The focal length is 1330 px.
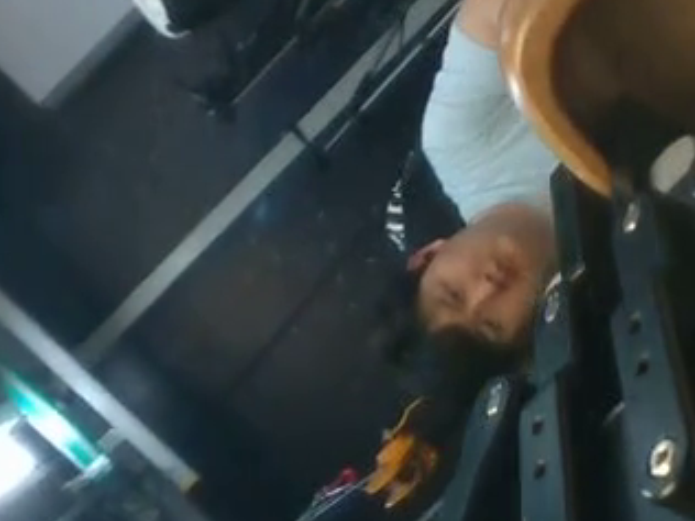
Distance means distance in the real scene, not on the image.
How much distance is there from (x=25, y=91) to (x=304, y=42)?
3.155 feet

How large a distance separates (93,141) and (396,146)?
3.253ft

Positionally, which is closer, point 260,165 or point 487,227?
point 487,227

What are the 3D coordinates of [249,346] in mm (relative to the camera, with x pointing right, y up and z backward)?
(-329, -289, -4532)

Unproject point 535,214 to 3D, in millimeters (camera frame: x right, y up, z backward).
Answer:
(256, 64, -1819)

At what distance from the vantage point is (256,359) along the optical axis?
4542 mm

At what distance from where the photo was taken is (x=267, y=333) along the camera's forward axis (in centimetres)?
452.0

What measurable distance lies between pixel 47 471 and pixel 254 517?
2.573 feet

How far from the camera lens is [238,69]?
4054mm

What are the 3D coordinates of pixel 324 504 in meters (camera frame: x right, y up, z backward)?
(-0.065, -0.663, -3.611)

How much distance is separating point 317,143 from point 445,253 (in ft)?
8.20

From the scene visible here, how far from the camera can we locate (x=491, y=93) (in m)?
1.79

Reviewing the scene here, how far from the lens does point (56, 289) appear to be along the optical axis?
4.58 meters

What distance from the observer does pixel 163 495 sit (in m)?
4.37

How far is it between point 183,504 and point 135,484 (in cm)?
16.6

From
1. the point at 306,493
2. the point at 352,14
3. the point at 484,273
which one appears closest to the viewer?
the point at 484,273

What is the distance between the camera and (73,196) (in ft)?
14.89

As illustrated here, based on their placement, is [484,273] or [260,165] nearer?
[484,273]

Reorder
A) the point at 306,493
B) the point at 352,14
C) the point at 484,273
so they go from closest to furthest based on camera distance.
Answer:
1. the point at 484,273
2. the point at 352,14
3. the point at 306,493

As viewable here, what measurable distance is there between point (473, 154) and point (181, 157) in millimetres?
2735

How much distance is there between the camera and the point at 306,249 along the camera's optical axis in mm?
4443

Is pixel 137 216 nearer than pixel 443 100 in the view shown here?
No

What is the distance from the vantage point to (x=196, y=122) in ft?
14.63
